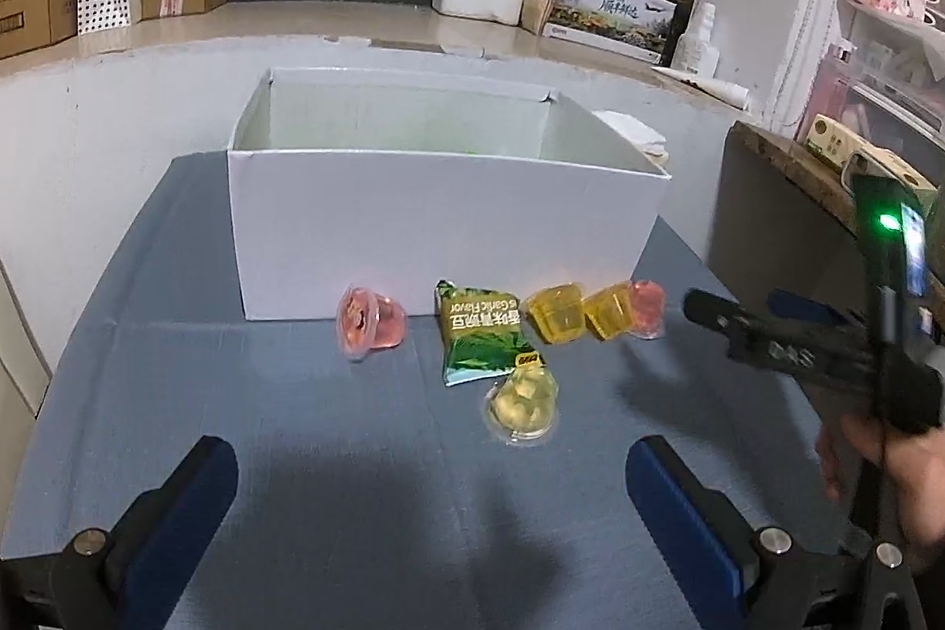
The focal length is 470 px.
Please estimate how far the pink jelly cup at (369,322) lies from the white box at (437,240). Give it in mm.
64mm
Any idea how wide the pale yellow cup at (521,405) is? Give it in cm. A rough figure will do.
4cm
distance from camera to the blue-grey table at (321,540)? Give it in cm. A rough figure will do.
20cm
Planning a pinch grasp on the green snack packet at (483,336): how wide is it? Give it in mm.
52mm
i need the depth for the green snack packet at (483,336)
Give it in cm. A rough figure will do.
29cm
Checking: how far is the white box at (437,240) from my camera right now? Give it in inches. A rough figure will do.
11in
